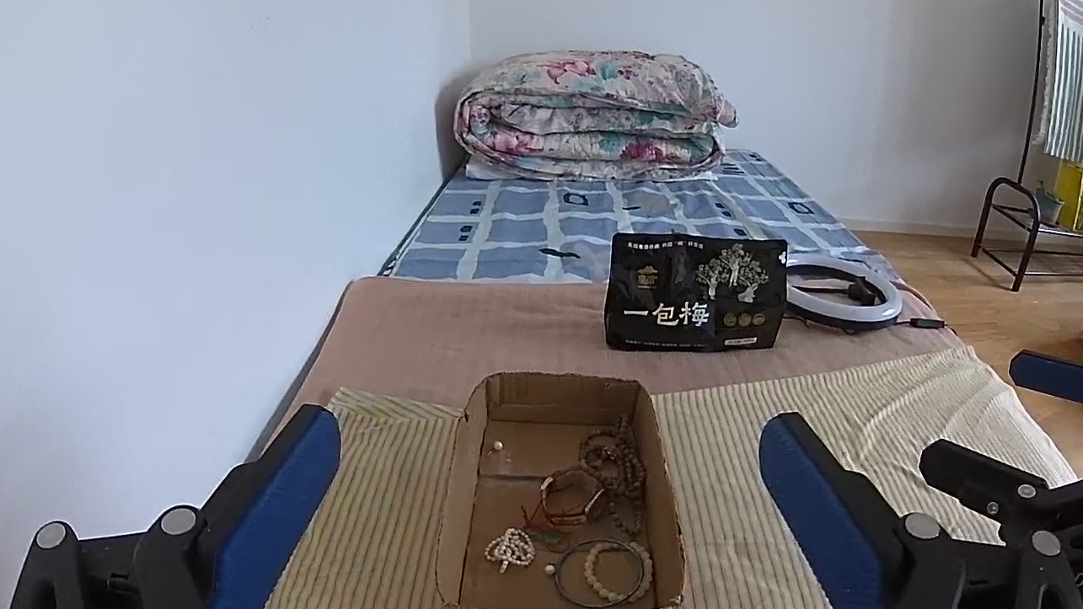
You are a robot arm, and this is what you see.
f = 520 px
Prompt: How wide is the black snack bag, so I know how far to open the claw (millimeters)? Leave out the unit.
Response: 150

Prompt: Could you tell me how far apart the loose pearl seen at (498, 446) and the black snack bag seen at (694, 304) really are (millimeters)? Leave out the unit.
Response: 308

Prompt: Guess how far the shallow cardboard box is from the lens. [millimeters] Leave out the unit.
Response: 409

Prompt: Which is closest to the camera between the black snack bag and the folded quilt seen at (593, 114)?
Response: black snack bag

